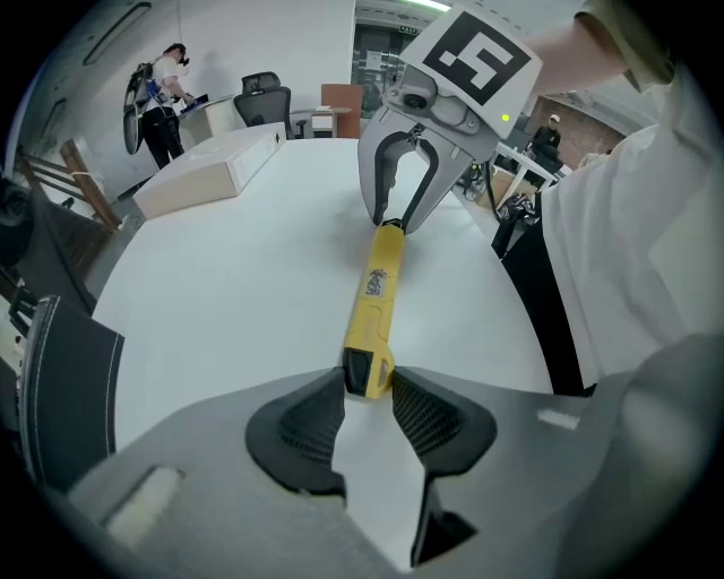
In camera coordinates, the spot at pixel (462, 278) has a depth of 15.9 centimetres.
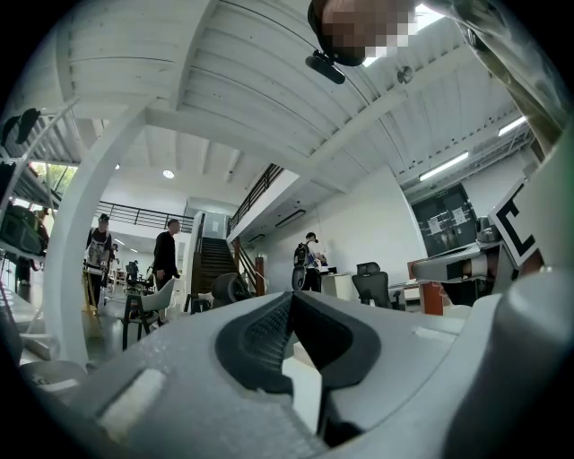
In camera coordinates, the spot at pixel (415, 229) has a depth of 169.4 centimetres.
